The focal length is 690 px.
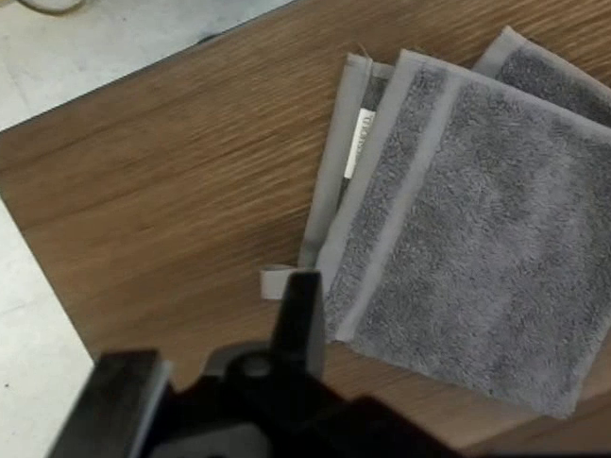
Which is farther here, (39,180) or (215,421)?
(39,180)

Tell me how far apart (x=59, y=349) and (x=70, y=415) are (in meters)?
1.264

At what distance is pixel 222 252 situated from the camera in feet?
1.342

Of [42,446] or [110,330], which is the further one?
[42,446]

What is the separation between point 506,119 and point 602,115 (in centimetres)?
5.1

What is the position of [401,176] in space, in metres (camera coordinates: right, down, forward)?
(0.050, -0.027, 0.354)

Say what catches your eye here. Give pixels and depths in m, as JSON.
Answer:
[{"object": "grey towel", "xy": [509, 226], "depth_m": 0.353}]

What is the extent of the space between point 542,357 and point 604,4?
0.624 ft

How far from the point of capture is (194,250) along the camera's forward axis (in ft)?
1.352

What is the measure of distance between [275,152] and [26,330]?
104.3cm

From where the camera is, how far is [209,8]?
107.6 centimetres

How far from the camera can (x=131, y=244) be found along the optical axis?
0.419m

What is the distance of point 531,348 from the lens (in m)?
0.370

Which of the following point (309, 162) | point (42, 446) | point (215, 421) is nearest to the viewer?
point (215, 421)

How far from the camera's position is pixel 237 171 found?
1.301 ft

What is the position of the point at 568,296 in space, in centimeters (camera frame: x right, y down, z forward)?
(14.1, 3.7, 35.9)

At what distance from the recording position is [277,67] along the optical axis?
1.241ft

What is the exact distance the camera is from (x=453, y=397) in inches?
15.67
